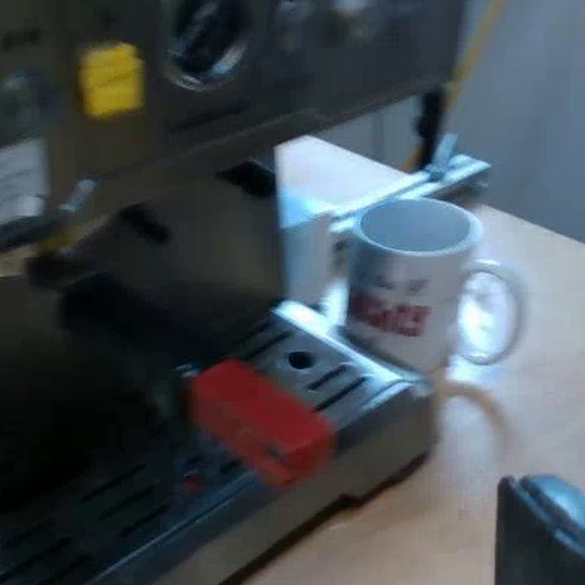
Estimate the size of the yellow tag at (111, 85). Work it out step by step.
True span ≈ 2.4 cm
Edge pixels: (111, 44), (111, 118)
Span in the image = 118 - 44 = 74 px
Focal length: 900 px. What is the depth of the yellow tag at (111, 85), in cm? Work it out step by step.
Distance from the camera = focal length × true span / span in the image = 900 × 2.4 / 74 = 29.2 cm
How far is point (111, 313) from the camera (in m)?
0.318
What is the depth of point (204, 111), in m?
0.336
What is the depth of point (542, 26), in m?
1.264
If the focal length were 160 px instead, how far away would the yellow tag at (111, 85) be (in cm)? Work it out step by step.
Distance from the camera = focal length × true span / span in the image = 160 × 2.4 / 74 = 5.2 cm
